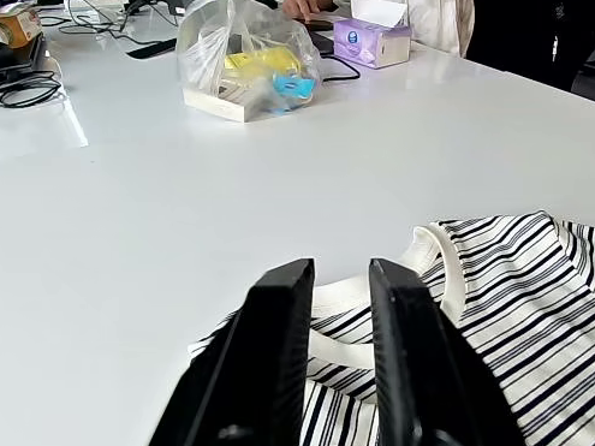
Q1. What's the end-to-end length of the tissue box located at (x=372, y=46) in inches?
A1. It measures roughly 5.8 in.

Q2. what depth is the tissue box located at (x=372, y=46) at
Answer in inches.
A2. Looks like 26.4 in.

